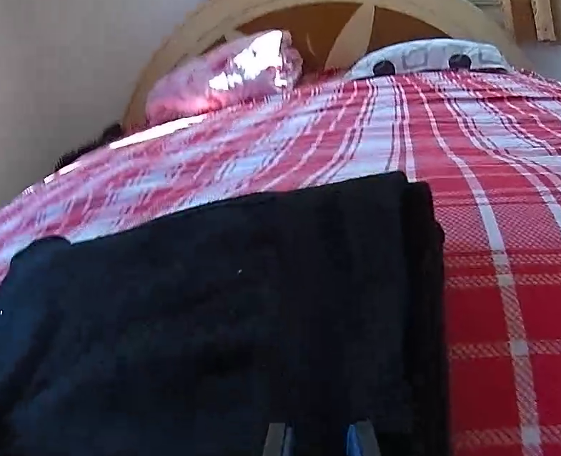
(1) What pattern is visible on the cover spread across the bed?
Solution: The bed cover has a red and white plaid pattern.
(2) how much further is the spot at (98, 131) than the spot at (85, 413) from the cam
(Unit: millimetres)
Solution: The camera's distance to the spot at (98, 131) is greater than its distance to the spot at (85, 413) by 2077 millimetres.
(3) What's the as-the-crow-flies distance from the spot at (68, 86) to the pink pillow at (232, 71), in millimetres?
Solution: Measured point to point, the spot at (68, 86) and the pink pillow at (232, 71) are 1203 millimetres apart.
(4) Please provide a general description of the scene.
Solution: The photo shows a bed with a red and white plaid cover, on which a folded black fabric item lies in the foreground. A pink pillow and a white pillow with dark spots rest near a curved headboard at the back. Bright light falls on the pink pillow and along the left part of the bed.
(5) Out of the spot at (475, 211) and the pink pillow at (232, 71), which one is the farther away?
Solution: Between the spot at (475, 211) and the pink pillow at (232, 71), the greater distance from the camera belongs to the pink pillow at (232, 71).
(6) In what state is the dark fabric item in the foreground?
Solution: Folded
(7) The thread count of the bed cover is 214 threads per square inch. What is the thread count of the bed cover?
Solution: 214 threads per square inch
